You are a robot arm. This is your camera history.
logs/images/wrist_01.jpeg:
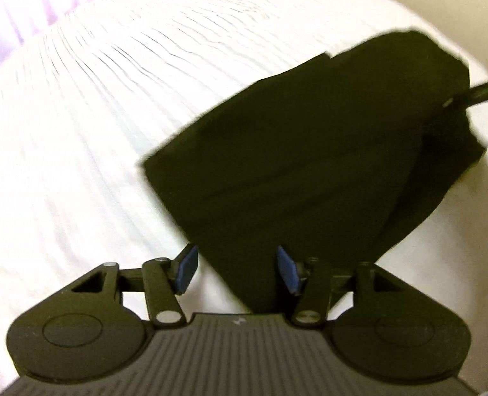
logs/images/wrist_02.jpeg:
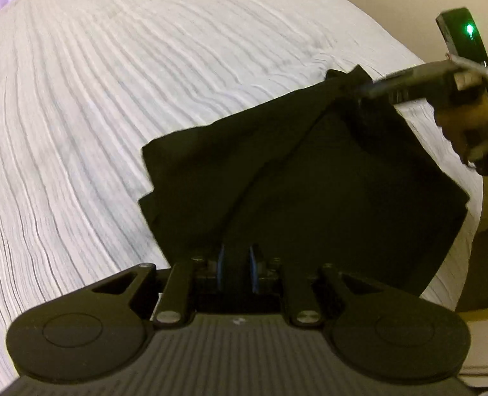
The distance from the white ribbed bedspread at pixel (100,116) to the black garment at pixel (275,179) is 19.7 centimeters.
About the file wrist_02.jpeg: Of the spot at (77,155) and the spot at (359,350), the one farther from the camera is the spot at (77,155).
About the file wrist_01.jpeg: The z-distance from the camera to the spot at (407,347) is 4.2 centimeters.
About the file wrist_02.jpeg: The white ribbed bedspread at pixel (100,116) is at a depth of 21.3 centimeters.
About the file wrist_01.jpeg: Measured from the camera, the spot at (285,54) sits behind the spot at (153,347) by 21.9 centimeters.
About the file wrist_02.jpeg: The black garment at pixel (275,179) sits 20.9 centimeters from the camera.
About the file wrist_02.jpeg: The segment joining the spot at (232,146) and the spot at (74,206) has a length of 15.8 centimeters.
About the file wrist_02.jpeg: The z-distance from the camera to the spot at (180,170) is 19.4 centimeters.
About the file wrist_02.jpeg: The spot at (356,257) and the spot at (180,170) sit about 17.6 centimeters from each other.
